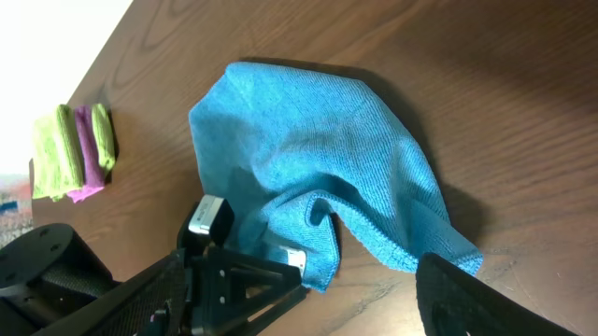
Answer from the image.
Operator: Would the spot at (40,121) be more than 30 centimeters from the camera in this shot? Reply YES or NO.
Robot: YES.
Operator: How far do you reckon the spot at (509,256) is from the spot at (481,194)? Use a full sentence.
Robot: The segment joining the spot at (509,256) and the spot at (481,194) has a length of 4.1 centimeters.
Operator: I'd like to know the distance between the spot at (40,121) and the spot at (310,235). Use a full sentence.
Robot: A straight line from the spot at (40,121) to the spot at (310,235) would be 58.8 centimeters long.
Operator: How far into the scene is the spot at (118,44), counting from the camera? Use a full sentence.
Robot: The camera sees the spot at (118,44) at a depth of 55.2 centimeters.
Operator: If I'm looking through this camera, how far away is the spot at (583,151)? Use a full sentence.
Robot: The estimated depth of the spot at (583,151) from the camera is 16.9 centimeters.
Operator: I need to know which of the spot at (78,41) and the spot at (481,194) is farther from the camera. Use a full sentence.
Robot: When the spot at (78,41) and the spot at (481,194) are compared by camera distance, the farther is the spot at (78,41).
